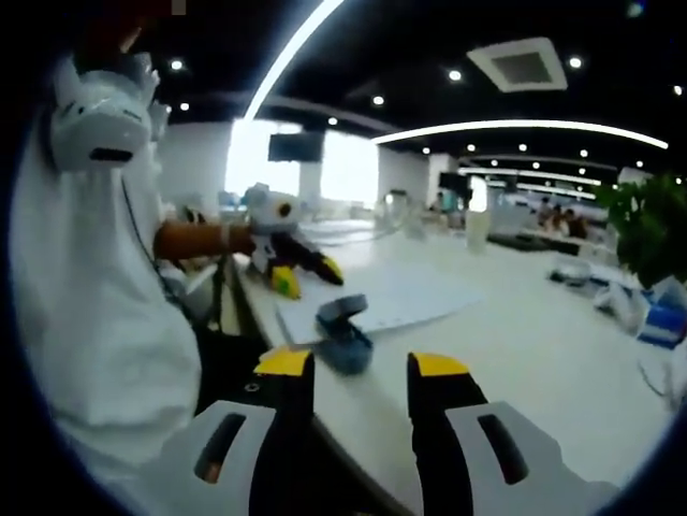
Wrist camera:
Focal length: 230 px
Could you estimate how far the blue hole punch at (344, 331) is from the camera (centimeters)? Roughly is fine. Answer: approx. 17 centimeters
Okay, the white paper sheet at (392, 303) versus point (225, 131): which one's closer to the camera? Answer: the white paper sheet at (392, 303)
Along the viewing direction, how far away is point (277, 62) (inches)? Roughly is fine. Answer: approx. 80 inches
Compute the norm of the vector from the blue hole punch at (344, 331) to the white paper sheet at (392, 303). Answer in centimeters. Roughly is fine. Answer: approx. 12 centimeters
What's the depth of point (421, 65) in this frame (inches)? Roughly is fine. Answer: approx. 91 inches
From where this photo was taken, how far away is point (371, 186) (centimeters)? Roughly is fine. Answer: approx. 566 centimeters
